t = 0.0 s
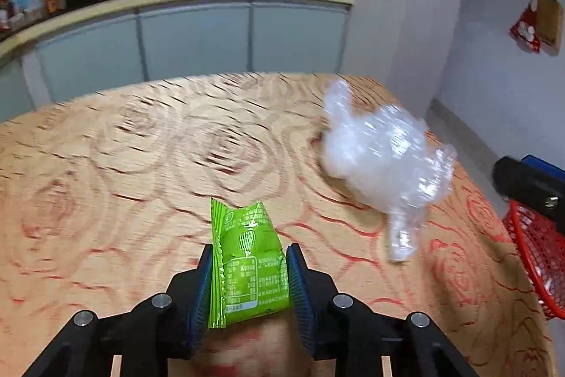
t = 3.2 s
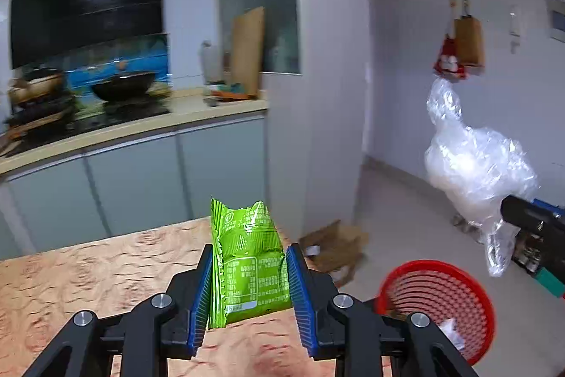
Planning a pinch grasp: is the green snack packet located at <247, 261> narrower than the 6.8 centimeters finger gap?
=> yes
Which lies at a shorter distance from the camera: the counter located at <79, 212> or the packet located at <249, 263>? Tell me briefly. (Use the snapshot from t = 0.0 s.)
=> The packet, by the look of it.
